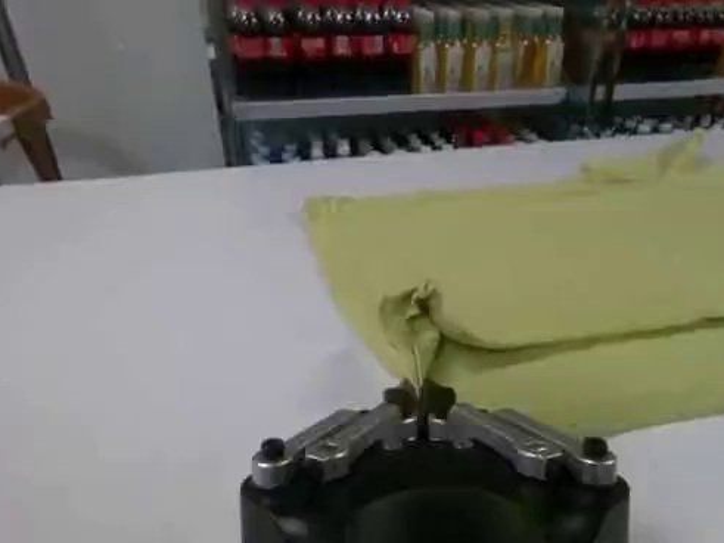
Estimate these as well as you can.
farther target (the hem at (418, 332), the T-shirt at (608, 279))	The T-shirt
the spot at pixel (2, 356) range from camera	264 millimetres
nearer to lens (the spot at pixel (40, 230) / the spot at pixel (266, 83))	The spot at pixel (40, 230)
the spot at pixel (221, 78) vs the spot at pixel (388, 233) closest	The spot at pixel (388, 233)
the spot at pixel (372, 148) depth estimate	1359 millimetres
